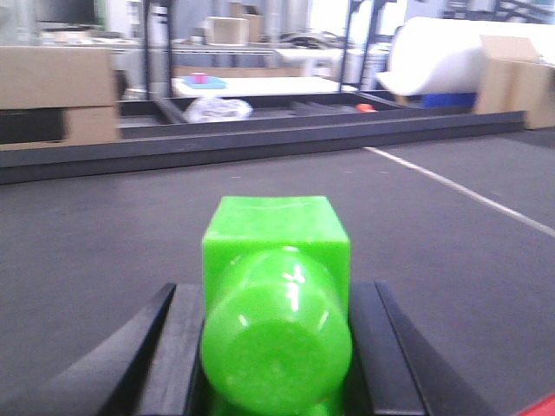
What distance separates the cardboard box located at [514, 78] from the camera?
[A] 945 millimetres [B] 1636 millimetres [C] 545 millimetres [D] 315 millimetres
[B] 1636 millimetres

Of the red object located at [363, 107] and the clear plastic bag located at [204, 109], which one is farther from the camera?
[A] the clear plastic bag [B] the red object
[B] the red object

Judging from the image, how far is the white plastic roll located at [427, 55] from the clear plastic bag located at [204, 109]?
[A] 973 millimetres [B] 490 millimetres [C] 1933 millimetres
[A] 973 millimetres

